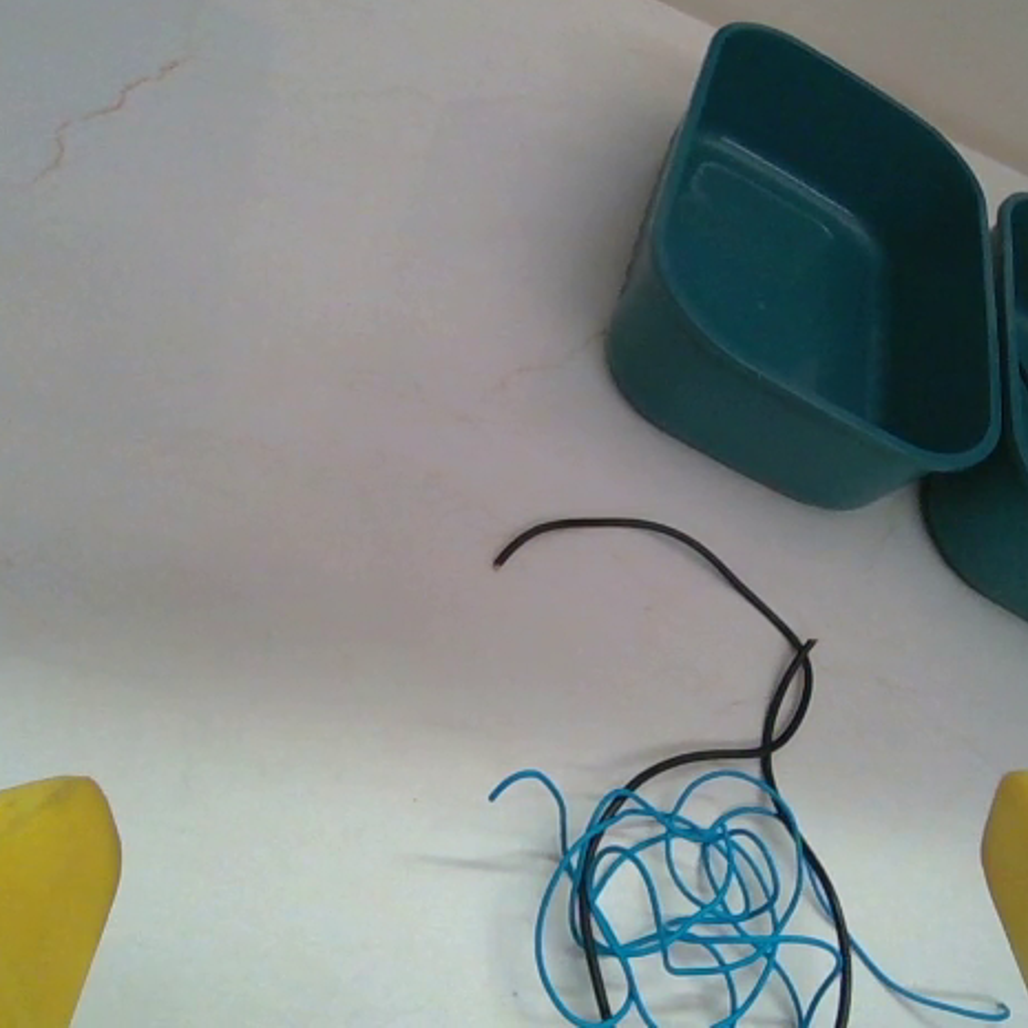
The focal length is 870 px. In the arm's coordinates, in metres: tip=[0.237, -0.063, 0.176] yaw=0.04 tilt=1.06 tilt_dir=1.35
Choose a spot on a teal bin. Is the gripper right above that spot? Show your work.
Teal bin: at (805, 319)
Where the gripper would land: (288, 942)
Error right in the image ~ 0.215 m
Error up in the image ~ 0.285 m
Image right, in the arm's axes = (cos(yaw), sin(yaw)) = (cos(0.04), sin(0.04)) = (0.999, 0.040)
Image up, in the arm's axes = (-sin(yaw), cos(yaw)) = (-0.040, 0.999)
Move = error right * image right + error up * image up = 0.215 * (0.999, 0.040) + 0.285 * (-0.040, 0.999) = (0.203, 0.293) m
New position = tip + move = (0.237, -0.063) + (0.203, 0.293) = (0.440, 0.230) m
Length of the move = sqrt(0.203**2 + 0.293**2) = 0.356 m
Lined up (within 0.02 m)? 0.356 >= 0.02, so no
